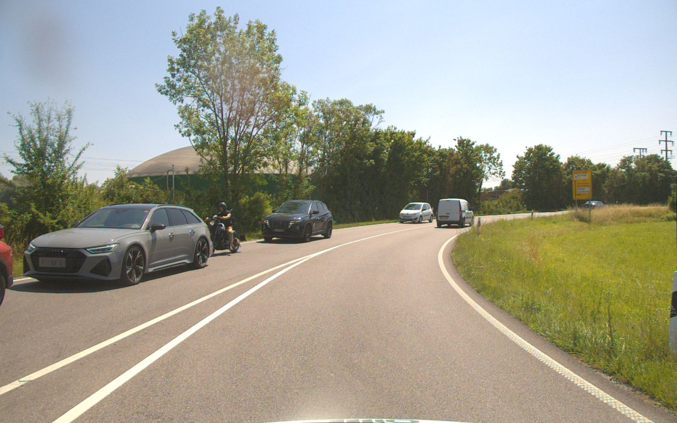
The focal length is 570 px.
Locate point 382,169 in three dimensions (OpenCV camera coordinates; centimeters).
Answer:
(305, -297, 4553)

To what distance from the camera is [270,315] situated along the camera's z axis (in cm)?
787

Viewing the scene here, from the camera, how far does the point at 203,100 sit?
26.6 metres

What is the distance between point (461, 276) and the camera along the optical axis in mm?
12340

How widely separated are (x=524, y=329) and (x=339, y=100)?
126 feet

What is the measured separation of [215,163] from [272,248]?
391 inches

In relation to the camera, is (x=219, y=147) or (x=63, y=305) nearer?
(x=63, y=305)

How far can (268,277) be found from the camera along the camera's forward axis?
11.8m

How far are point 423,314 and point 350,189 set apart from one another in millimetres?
33778

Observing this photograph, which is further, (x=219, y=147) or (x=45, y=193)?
(x=219, y=147)

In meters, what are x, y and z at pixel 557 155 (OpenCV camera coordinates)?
(29.55, -6.88, 78.71)

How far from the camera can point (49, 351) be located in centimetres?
588

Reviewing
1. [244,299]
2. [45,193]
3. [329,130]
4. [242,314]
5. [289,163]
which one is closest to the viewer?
[242,314]

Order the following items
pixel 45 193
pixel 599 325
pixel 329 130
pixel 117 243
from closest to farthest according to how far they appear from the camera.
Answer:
1. pixel 599 325
2. pixel 117 243
3. pixel 45 193
4. pixel 329 130

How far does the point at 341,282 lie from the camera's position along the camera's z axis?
1119cm

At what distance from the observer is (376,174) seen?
45803 mm

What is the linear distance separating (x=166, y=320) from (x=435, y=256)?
10.8 meters

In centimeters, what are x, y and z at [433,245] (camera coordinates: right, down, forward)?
(336, 133, 2134)

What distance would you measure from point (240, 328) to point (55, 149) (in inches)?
505

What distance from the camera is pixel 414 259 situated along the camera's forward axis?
15964 millimetres

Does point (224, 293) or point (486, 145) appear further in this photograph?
point (486, 145)

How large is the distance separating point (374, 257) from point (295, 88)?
13533mm

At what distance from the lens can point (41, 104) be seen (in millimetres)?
16368
